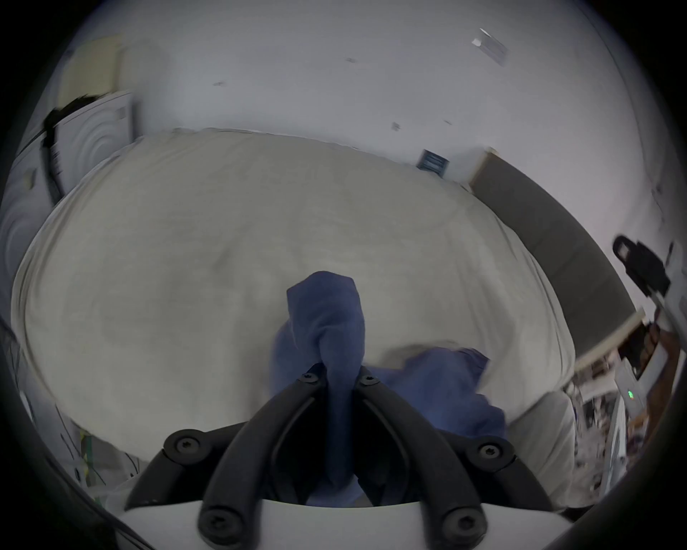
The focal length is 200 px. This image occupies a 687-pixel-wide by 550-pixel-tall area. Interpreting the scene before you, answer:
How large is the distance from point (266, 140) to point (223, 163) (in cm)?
32.1

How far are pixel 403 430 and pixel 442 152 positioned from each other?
1354mm

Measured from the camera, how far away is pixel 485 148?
92.3 centimetres

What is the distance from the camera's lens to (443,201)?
0.703 m

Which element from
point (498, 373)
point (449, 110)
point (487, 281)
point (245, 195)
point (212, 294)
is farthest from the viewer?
point (449, 110)

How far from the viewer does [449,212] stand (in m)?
0.639

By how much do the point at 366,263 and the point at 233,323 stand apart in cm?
23.9

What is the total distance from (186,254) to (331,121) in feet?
3.252

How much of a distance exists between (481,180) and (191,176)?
1.365 meters

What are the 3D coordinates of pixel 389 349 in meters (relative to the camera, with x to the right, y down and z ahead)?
(0.065, 0.104, 0.271)

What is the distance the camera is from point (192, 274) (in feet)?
0.805

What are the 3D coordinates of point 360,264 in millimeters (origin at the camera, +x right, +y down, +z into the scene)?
(29, -20, 355)

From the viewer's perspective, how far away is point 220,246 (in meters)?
0.290

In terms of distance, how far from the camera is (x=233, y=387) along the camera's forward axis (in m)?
0.182

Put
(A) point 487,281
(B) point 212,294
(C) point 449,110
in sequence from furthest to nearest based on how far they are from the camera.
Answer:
(C) point 449,110 → (A) point 487,281 → (B) point 212,294

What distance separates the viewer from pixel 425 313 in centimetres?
33.0

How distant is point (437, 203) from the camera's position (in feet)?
2.171

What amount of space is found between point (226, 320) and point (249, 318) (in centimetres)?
3.0

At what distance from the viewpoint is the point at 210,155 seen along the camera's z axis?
1.616 feet

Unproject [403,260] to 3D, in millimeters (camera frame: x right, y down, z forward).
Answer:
(120, -30, 397)

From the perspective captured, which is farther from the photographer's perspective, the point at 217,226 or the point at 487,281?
the point at 487,281

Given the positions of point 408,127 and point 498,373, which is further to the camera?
point 408,127

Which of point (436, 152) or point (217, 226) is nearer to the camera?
point (217, 226)
